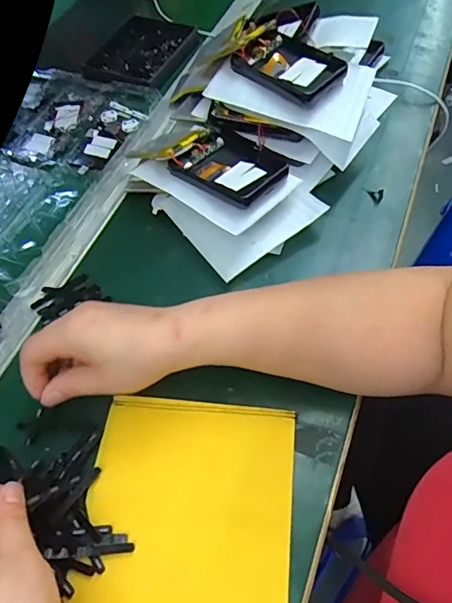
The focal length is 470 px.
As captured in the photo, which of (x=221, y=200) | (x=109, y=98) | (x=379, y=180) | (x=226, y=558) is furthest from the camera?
(x=109, y=98)

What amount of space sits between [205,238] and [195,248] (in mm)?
14

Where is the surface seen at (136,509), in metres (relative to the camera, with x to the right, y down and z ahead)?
(-0.066, 0.154, 0.347)

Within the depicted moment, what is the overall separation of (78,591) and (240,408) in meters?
0.172

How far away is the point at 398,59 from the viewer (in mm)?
634

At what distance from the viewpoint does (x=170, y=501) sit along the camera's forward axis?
349 millimetres

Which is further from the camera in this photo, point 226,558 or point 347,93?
point 347,93

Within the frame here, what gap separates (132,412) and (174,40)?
556 millimetres

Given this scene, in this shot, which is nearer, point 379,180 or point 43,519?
point 43,519

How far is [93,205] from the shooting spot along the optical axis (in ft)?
1.698

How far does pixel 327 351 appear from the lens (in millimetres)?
355

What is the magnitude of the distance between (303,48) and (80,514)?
0.497m

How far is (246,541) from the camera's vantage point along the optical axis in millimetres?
333

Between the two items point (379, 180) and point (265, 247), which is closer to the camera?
point (265, 247)

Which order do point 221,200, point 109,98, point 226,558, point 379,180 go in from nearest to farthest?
1. point 226,558
2. point 221,200
3. point 379,180
4. point 109,98

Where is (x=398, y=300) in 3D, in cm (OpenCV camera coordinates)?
(12.4, -0.1, 33.6)

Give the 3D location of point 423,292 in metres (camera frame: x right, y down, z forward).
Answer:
(0.142, -0.007, 0.337)

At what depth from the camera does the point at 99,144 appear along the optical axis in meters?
0.577

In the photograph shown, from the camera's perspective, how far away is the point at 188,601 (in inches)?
12.47

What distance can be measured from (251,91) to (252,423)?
0.331 metres

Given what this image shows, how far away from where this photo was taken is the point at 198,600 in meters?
0.316

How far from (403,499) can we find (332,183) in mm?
363

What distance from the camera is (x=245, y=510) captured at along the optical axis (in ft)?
1.128
